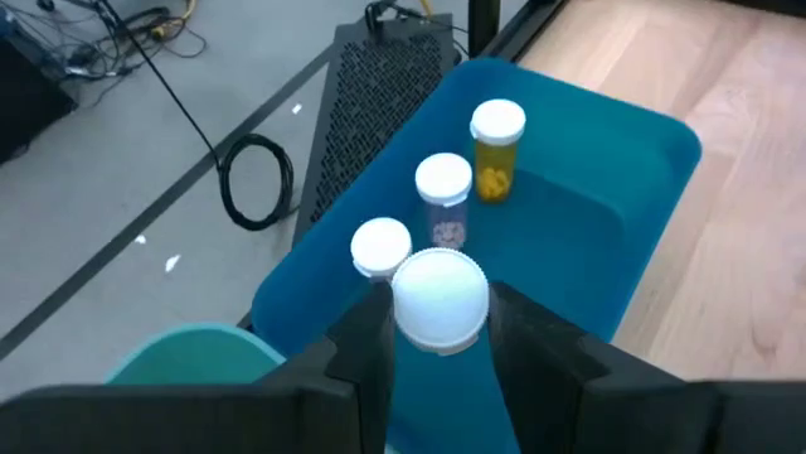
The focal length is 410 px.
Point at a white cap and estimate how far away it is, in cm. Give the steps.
Location: (441, 289)
Edges: (440, 249), (440, 353)
Apparent size = 353 − 249 = 104 px
Real size ≈ 2.7 cm
Distance from the camera = focal length × real size / apparent size = 410 × 2.7 / 104 = 10.6 cm
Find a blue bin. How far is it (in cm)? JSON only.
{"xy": [563, 241], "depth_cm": 23.4}
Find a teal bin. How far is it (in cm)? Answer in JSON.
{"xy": [205, 353], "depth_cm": 15.8}
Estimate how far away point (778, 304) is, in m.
0.203
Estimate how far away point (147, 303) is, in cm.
121.6
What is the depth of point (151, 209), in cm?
140.1
